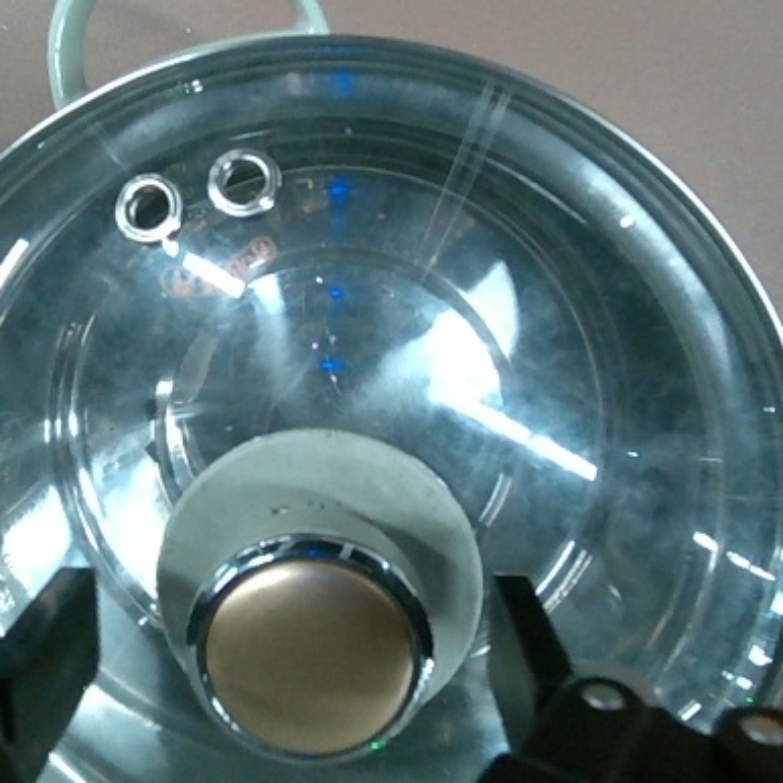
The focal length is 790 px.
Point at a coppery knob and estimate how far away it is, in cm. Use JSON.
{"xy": [307, 646], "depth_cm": 13.2}
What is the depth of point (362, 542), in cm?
13.6
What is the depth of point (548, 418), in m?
0.237
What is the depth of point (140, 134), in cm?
18.8
